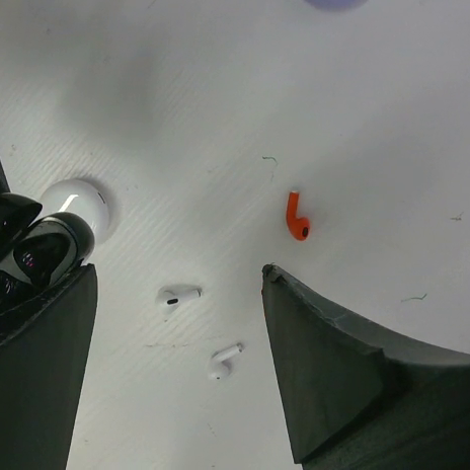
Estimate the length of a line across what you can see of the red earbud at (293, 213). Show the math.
Real size ≈ 2.9 cm
Edge pixels: (288, 197), (303, 239)
Apparent size = √((303 - 288)² + (239 - 197)²) = 45 px
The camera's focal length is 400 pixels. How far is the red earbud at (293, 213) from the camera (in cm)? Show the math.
Depth = focal length · real size / apparent size = 400 · 2.9 / 45 = 25.8 cm
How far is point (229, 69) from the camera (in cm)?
24.8
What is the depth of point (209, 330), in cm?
28.8
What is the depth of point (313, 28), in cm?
23.7
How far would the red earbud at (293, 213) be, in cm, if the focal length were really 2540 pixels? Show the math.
Depth = focal length · real size / apparent size = 2540 · 2.9 / 45 = 163.7 cm
